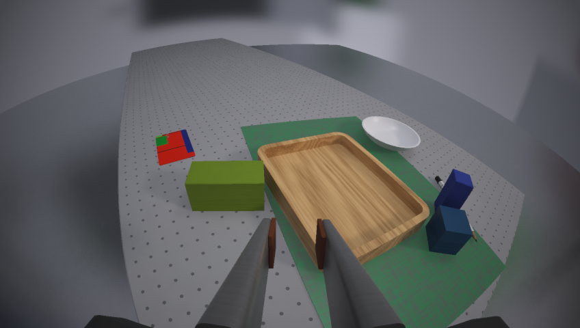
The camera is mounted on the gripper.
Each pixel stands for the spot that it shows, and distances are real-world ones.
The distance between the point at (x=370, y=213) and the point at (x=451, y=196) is 101 mm.
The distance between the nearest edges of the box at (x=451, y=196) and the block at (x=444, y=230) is 18 mm.
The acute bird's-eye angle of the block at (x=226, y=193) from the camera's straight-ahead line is 80 deg.
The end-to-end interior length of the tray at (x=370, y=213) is 166 mm.
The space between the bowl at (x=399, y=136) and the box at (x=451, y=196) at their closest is 95 mm.
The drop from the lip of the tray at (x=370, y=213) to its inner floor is 15 mm.
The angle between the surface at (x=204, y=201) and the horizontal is 90 deg.
